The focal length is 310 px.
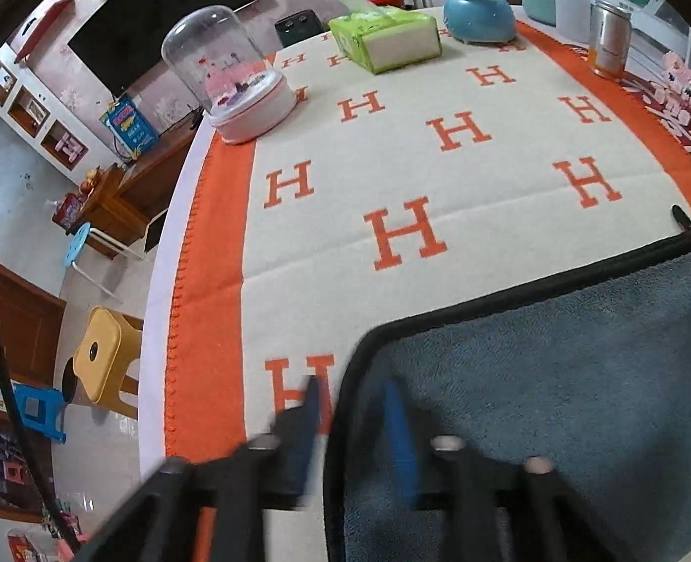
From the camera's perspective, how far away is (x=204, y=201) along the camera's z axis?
285 mm

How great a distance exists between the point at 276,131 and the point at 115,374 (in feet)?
2.945

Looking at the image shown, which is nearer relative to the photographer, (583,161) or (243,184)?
(583,161)

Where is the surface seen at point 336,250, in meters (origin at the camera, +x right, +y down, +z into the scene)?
(-0.006, -0.020, 0.198)

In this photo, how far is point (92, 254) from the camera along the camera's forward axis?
209.6 cm

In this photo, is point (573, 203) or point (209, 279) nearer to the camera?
point (573, 203)

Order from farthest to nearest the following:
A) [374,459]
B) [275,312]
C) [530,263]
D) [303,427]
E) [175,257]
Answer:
[175,257] > [275,312] > [530,263] > [374,459] > [303,427]

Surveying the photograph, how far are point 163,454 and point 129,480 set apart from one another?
156.0 cm

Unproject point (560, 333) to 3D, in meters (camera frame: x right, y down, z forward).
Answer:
(0.106, 0.024, 0.122)

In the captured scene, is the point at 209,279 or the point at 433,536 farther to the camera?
the point at 209,279

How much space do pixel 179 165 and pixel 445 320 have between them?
1.895m

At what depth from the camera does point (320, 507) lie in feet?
0.421

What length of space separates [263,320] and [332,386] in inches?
2.59

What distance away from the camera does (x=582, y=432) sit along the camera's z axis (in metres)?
0.096

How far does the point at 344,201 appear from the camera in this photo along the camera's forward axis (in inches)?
8.51

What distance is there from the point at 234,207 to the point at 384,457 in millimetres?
235

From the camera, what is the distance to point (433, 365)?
0.135 m

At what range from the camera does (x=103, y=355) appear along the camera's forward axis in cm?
73.1

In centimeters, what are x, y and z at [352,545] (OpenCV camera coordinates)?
(0.3, 11.9, 10.0)

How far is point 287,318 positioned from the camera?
188mm

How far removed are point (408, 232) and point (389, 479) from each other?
140 mm

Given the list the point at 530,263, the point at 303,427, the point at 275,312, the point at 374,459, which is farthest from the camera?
the point at 275,312

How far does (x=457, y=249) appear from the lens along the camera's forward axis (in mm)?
170
